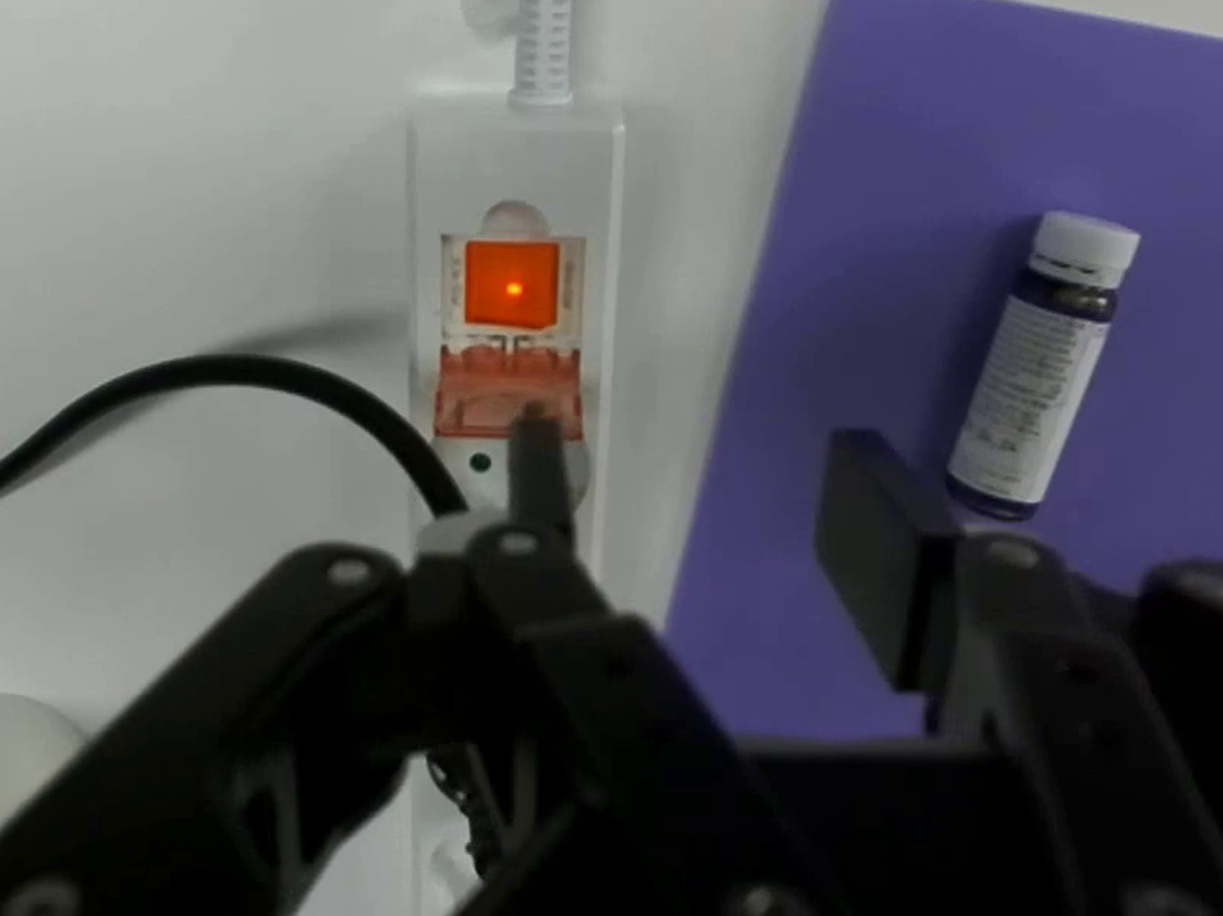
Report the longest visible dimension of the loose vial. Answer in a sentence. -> The physical length of the loose vial comes to roughly 7.9 centimeters.
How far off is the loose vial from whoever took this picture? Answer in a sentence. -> The camera sees the loose vial at a depth of 28.5 centimeters.
